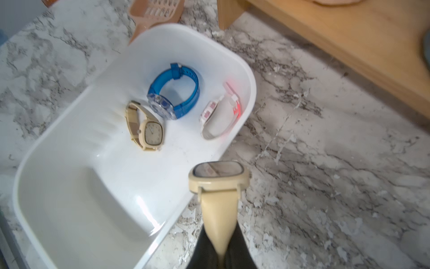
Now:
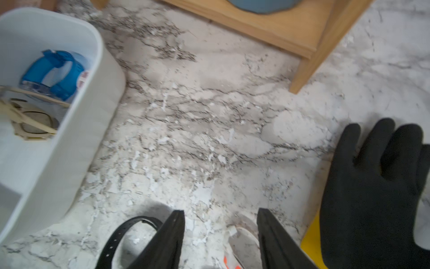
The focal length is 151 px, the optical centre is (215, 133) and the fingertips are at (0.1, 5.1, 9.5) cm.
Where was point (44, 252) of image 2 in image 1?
out of view
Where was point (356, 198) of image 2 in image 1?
out of view
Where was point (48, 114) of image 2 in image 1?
[161, 125]
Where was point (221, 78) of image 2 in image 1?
[352, 149]
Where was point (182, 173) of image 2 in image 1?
[289, 250]
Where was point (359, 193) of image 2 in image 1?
out of view
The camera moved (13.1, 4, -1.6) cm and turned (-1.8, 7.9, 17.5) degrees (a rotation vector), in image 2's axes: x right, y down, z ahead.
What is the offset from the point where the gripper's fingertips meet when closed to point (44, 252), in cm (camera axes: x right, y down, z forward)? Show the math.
Match in image 1: out of view, so can't triangulate
Depth by eye: about 18.0 cm
Right of the camera: about -20.5 cm
Down from the camera: about 13.2 cm
From the fingertips = (right, down, depth) - fingertips = (-20.5, 13.2, 18.0) - (0.1, 5.1, 9.5) = (-20.6, 8.1, 8.5) cm
Between the fingers? no
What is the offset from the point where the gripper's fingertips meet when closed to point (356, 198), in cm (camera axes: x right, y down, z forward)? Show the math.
Match in image 1: out of view, so can't triangulate
Depth by eye: about 16.5 cm
Right of the camera: about 15.5 cm
Down from the camera: about 6.6 cm
From the fingertips = (right, down, depth) - fingertips = (15.5, 6.6, 16.5) - (0.1, 5.1, 9.5) = (15.4, 1.5, 7.0) cm
Between the fingers? no
